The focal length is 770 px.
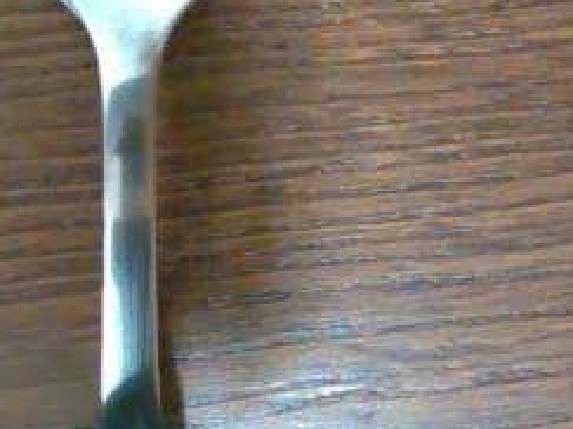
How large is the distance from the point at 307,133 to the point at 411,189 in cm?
1.5

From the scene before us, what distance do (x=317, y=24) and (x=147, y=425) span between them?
0.053 m

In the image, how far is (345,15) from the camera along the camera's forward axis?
94mm

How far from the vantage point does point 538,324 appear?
0.106 m

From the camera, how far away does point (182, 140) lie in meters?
0.092

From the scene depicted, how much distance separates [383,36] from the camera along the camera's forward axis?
9.5 cm

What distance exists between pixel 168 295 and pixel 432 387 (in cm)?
3.6

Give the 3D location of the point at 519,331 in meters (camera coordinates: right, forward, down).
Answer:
(0.029, 0.106, 0.015)

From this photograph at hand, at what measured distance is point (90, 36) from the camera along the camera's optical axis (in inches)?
3.42

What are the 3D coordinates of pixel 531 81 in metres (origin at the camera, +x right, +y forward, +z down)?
(0.029, 0.101, -0.016)

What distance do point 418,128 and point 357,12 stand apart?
16mm

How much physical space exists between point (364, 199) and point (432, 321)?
0.018 meters

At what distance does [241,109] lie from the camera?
93 millimetres

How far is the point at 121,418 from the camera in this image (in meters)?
0.093

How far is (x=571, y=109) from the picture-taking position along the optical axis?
0.102m

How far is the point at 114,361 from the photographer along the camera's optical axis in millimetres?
92

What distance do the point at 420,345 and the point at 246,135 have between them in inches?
1.38

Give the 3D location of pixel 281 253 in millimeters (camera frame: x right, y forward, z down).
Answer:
(-1, 97, 5)
